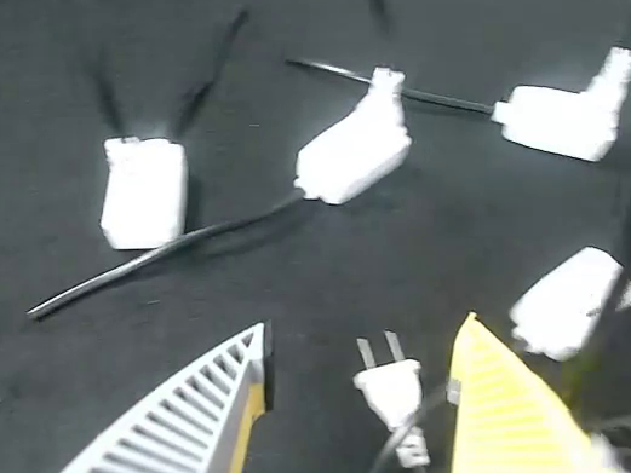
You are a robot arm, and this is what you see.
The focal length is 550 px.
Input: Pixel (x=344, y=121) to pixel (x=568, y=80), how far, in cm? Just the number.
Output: 14.5
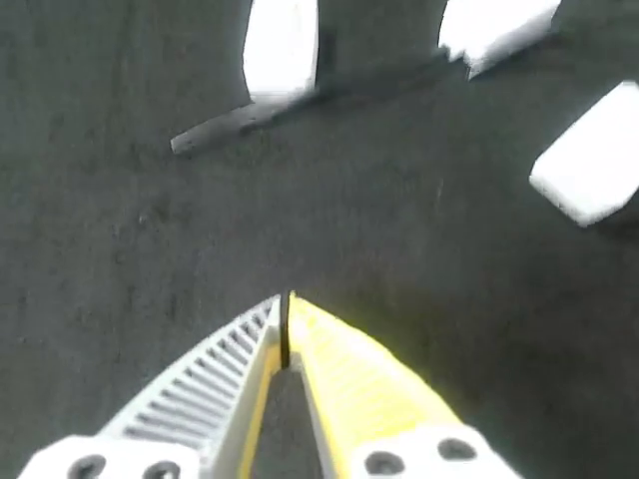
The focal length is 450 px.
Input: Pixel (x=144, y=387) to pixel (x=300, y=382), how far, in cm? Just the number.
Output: 5.5
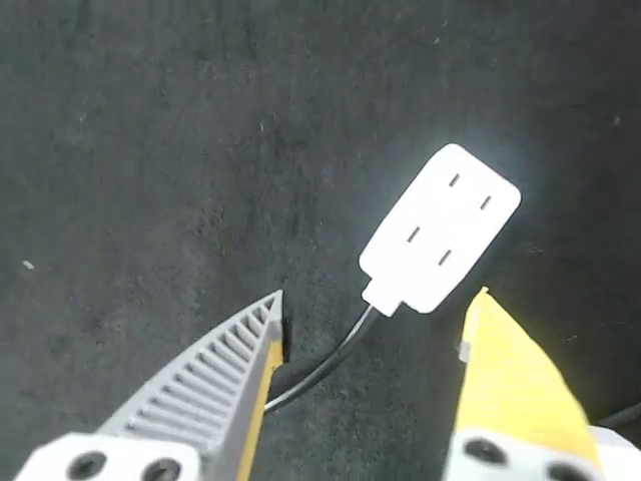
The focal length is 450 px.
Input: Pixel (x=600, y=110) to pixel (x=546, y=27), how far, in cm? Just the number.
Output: 3.4
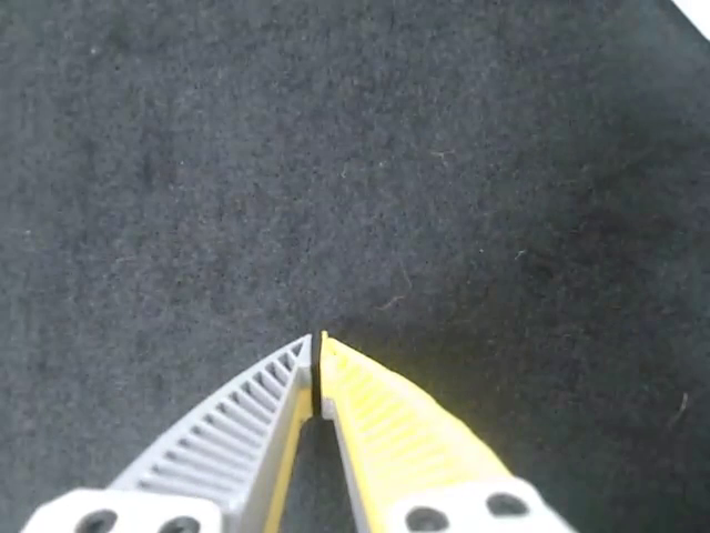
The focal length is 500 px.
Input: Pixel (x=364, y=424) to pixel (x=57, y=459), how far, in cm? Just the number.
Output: 9.3
